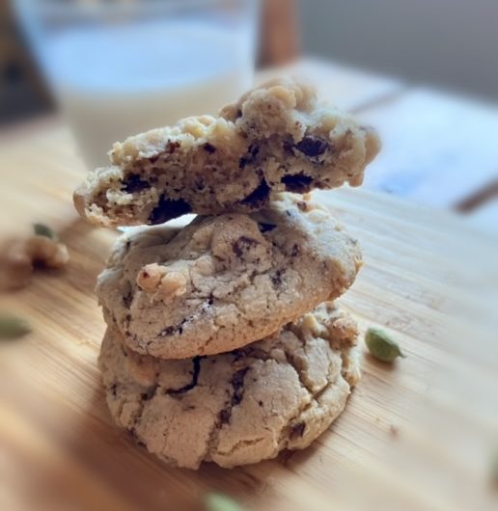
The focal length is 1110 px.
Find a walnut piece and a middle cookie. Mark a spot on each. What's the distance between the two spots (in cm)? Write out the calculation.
Walnut piece: pixel (163, 281), depth ≈ 26.9 cm
Middle cookie: pixel (224, 279), depth ≈ 27.5 cm
Gap in the image plane ≈ 1.5 cm
Depth gap = 27.5 − 26.9 = 0.6 cm
Straight-line distance = √(gap in the image plane² + depth gap²) = √(1.5² + 0.6²) = 1.6 cm
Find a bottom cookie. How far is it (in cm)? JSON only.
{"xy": [235, 392], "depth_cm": 28.3}
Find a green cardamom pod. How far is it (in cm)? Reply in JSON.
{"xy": [382, 345], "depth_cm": 31.7}
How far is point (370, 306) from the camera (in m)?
0.34
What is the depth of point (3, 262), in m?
0.37
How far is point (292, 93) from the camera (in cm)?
27.1
